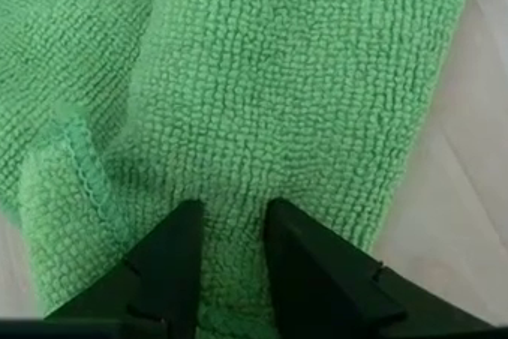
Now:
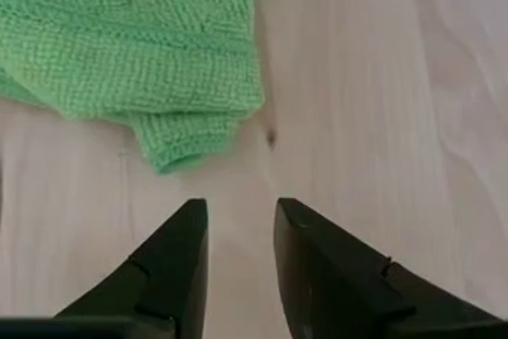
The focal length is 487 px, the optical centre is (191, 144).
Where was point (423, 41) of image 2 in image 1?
out of view
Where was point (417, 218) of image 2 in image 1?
out of view
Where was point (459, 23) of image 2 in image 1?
out of view
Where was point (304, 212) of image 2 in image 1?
on the gripper
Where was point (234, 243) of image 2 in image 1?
out of view
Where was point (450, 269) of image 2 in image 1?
out of view
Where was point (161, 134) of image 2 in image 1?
out of view
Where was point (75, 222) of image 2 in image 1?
out of view
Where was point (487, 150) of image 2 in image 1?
out of view
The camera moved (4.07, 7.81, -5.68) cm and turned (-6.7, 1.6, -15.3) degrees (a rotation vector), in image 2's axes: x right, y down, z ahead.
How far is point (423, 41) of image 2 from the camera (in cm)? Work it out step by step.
In image 1: out of view, so can't triangulate
Depth by eye ≈ 14.7 cm
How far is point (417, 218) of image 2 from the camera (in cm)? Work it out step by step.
In image 1: out of view, so can't triangulate
Depth by eye ≈ 14.0 cm
